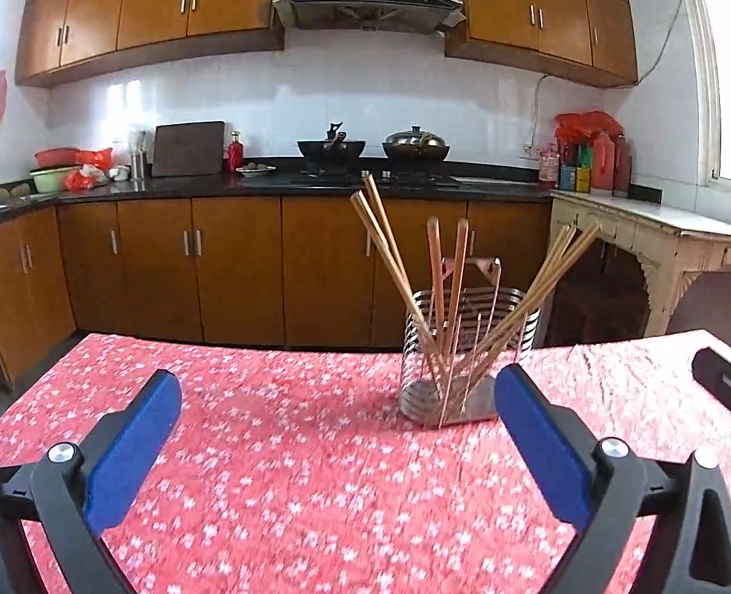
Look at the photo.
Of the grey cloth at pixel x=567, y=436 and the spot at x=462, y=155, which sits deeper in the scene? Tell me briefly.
I can't tell, because I don't see any grey cloth.

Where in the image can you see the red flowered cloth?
x=328, y=477

